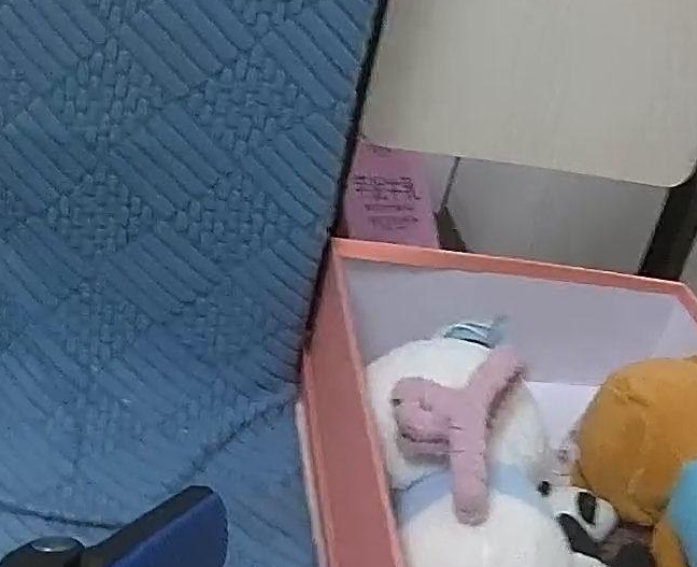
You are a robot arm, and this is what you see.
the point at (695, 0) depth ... 52.9 cm
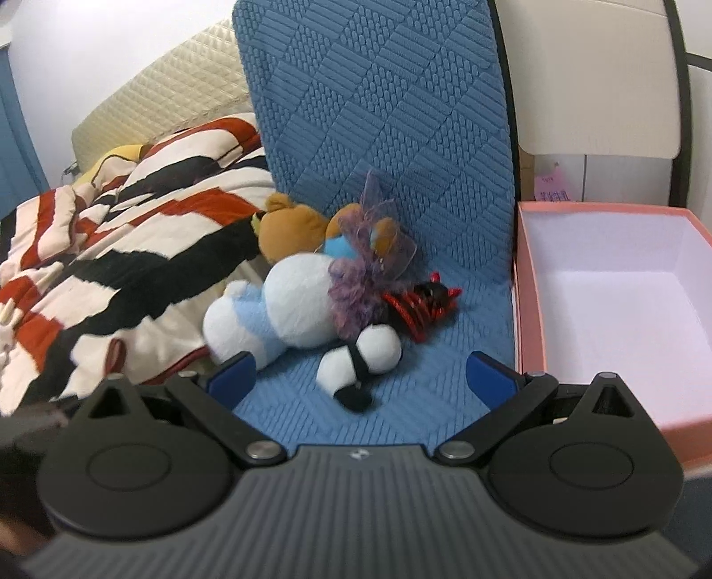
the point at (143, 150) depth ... 110.6 cm
